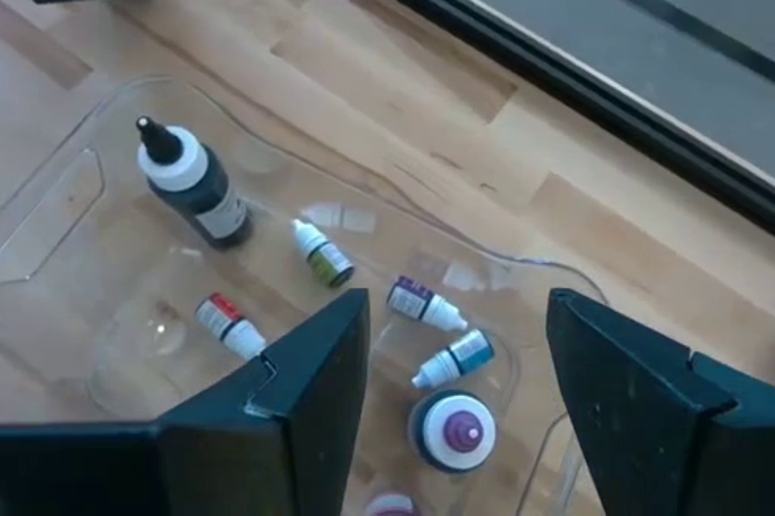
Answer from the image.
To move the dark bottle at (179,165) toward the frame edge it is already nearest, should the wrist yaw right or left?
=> Right
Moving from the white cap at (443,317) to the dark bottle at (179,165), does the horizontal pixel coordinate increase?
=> No
